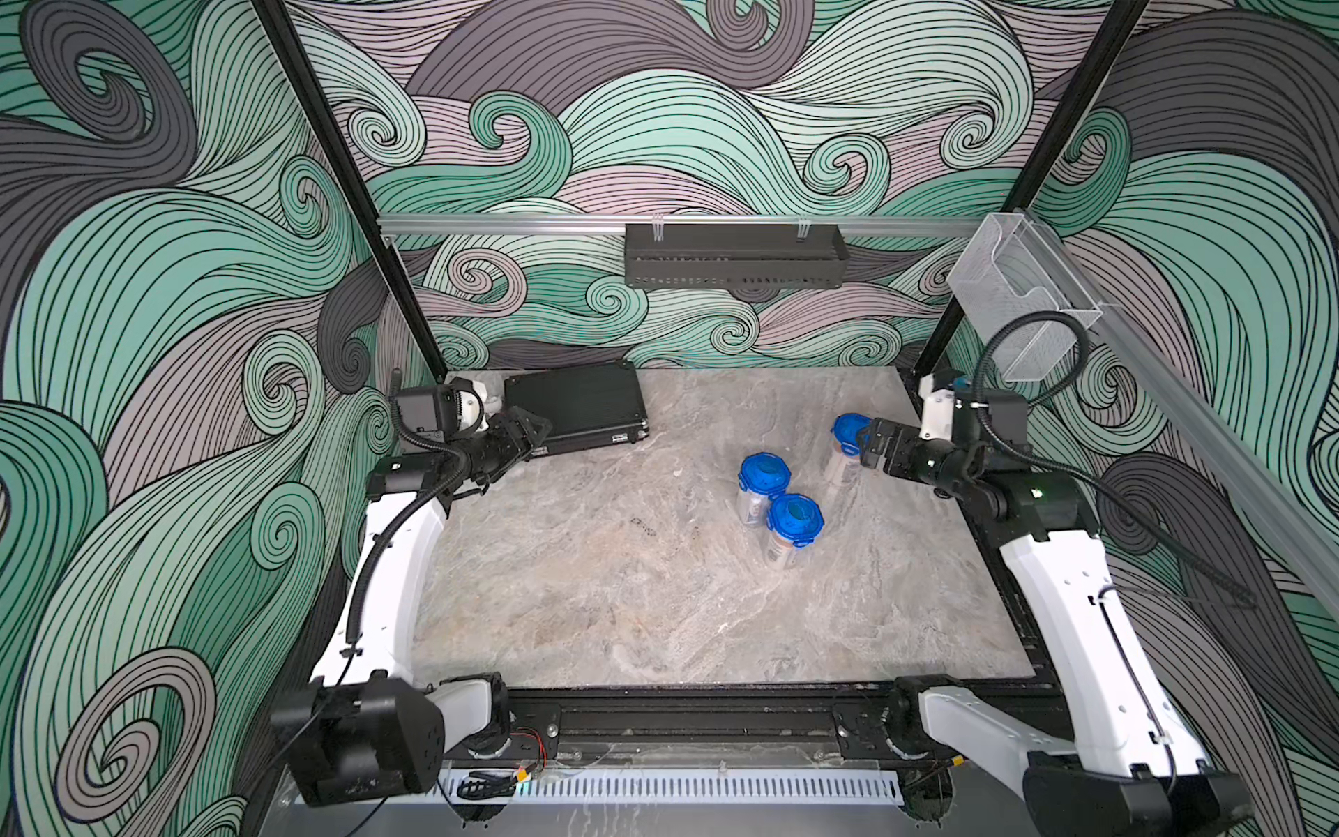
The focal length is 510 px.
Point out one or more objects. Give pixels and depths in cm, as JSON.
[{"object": "black ribbed case", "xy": [594, 405], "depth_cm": 113.4}]
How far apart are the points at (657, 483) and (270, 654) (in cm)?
66.9
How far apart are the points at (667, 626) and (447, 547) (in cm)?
43.1
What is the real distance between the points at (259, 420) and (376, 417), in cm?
29.3
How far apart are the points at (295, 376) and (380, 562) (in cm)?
48.9
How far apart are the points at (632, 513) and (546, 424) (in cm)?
31.5
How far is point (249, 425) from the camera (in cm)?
70.0
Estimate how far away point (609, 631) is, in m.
0.851
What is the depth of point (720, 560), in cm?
92.8
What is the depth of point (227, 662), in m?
0.664
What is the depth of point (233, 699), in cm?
66.9
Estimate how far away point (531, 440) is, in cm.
68.9
